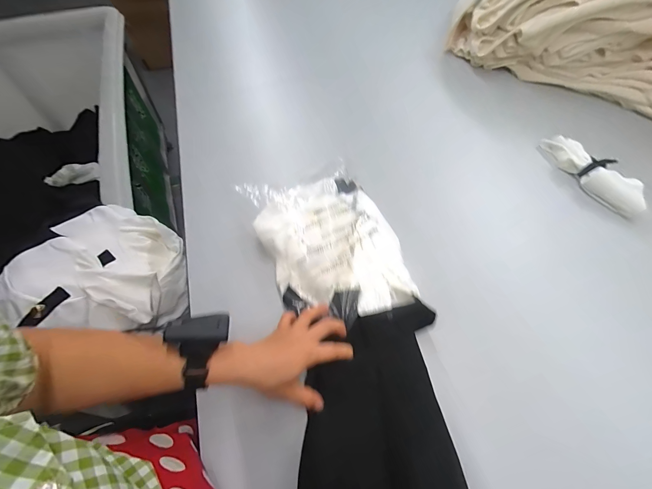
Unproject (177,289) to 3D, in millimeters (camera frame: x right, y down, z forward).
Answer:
(-353, 106, 687)

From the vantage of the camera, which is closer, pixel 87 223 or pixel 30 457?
pixel 30 457

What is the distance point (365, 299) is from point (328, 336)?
8.8 centimetres

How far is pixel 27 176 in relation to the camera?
4.987ft

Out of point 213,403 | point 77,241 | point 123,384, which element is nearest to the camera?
point 123,384

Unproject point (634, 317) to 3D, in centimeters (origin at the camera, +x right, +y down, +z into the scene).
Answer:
(71.3, 16.8, 66.7)

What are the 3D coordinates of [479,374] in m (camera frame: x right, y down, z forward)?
(0.421, 0.357, 0.795)

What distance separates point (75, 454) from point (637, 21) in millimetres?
1175

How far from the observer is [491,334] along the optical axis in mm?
818

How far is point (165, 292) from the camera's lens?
65.1 centimetres

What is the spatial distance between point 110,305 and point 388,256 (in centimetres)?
55.2

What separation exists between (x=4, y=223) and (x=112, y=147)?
0.665 meters

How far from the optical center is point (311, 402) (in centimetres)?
41.0

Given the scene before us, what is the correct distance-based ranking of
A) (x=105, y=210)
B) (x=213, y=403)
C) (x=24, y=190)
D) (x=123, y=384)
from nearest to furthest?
1. (x=123, y=384)
2. (x=213, y=403)
3. (x=105, y=210)
4. (x=24, y=190)

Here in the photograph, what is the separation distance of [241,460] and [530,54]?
3.726ft

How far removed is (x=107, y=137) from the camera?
4.859 feet

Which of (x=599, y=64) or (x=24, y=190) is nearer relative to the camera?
(x=599, y=64)

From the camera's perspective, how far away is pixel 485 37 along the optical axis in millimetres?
792

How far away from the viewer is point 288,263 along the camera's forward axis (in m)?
0.513

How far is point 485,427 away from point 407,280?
1.790 ft

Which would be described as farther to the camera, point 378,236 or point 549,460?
point 549,460

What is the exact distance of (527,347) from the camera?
774 millimetres

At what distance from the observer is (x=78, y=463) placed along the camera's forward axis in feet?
0.626
